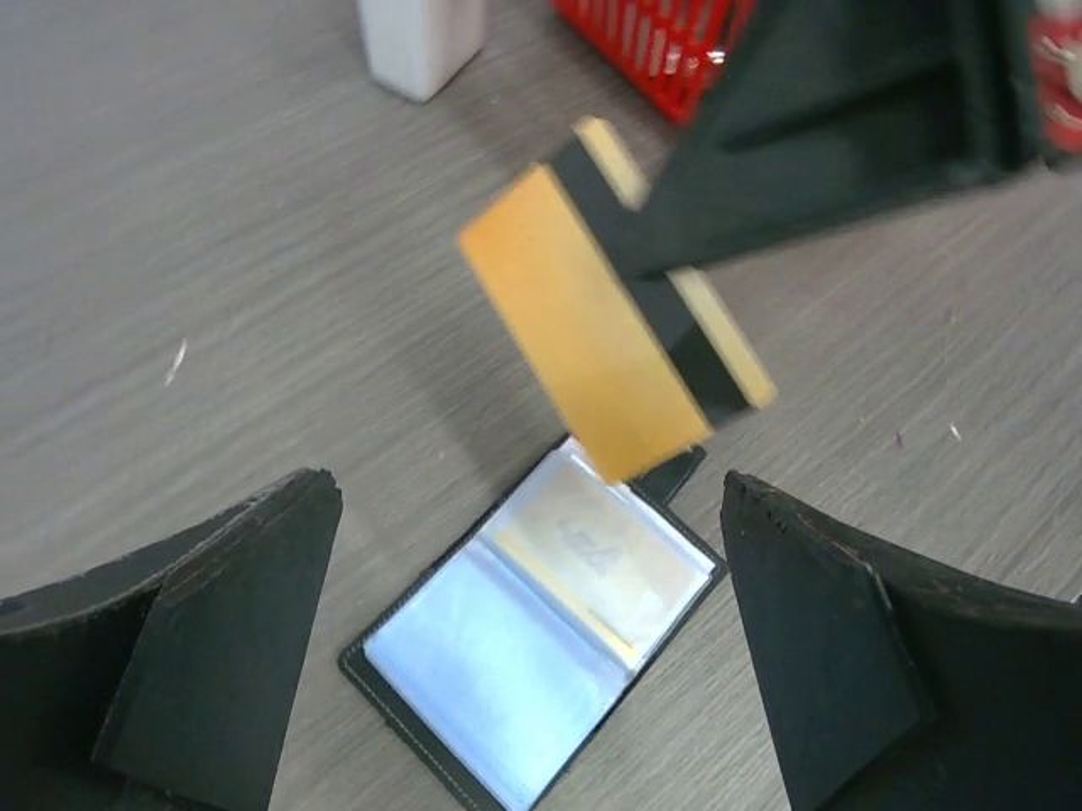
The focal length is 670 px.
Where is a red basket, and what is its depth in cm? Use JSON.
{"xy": [670, 46], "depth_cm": 39.4}
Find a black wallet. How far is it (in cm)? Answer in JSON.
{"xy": [497, 666], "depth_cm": 29.0}
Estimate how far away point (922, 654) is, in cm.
7.4
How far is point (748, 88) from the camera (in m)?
0.144
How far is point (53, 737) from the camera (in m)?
0.063
